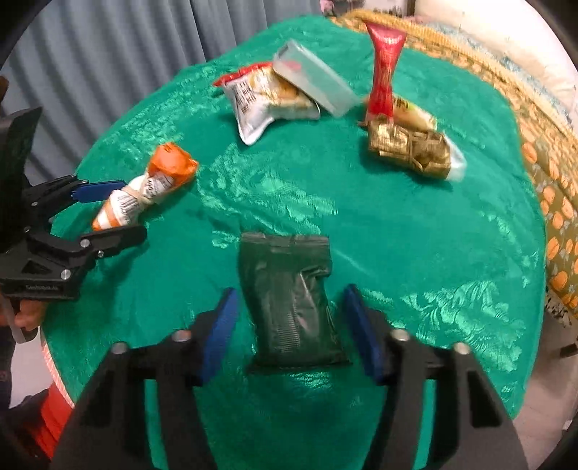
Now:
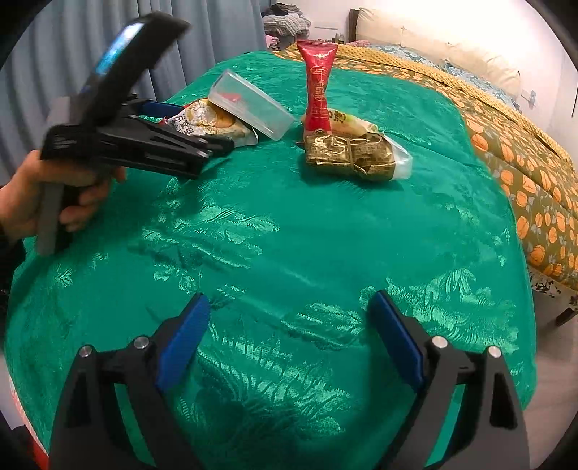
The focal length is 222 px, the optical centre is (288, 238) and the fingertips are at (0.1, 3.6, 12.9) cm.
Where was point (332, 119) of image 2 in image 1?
[394, 105]
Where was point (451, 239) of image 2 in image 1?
[486, 249]
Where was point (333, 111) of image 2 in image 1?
[396, 97]
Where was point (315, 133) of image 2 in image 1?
[378, 118]
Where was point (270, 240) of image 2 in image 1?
[328, 222]
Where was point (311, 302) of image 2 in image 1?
[359, 286]
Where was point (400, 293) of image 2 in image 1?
[433, 293]
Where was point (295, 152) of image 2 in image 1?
[356, 132]
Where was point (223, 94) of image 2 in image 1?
[287, 64]
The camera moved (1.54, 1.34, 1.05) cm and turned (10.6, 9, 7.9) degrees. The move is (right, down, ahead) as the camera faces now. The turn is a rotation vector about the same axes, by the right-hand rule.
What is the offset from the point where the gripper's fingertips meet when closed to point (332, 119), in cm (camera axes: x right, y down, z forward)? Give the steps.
In image 1: (394, 105)
Lens distortion: too large to triangulate
Estimated depth ~ 20.5 cm
Right of the camera ~ 4.5 cm
Down from the camera ~ -12.4 cm
Offset = (right, down, depth) - fingertips = (4.5, -12.4, 20.5) - (0.1, 3.6, 12.9) = (4.4, -16.0, 7.6) cm
Between the fingers? no
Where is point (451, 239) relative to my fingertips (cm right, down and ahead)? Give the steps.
In image 1: (486, 249)
Lens distortion: too large to triangulate
Estimated depth ~ 13.5 cm
Right of the camera ~ 12.3 cm
Down from the camera ~ 0.1 cm
Offset = (right, down, depth) - fingertips = (12.3, 0.1, 13.5) - (0.1, 3.6, 12.9) = (12.2, -3.5, 0.6) cm
Between the fingers? no
